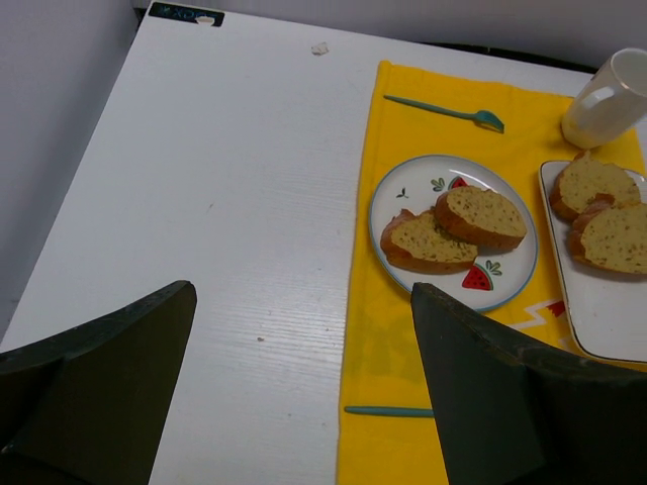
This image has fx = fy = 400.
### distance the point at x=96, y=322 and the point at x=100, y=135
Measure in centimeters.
47.4

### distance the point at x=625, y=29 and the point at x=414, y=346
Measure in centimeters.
58.7

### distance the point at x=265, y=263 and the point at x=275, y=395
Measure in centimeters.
14.1

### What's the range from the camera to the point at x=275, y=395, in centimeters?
39.0

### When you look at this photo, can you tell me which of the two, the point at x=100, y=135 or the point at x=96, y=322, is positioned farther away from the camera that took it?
point at x=100, y=135

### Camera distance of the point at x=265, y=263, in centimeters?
44.5

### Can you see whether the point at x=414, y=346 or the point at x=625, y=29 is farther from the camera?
point at x=625, y=29

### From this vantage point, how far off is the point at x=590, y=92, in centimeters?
50.4

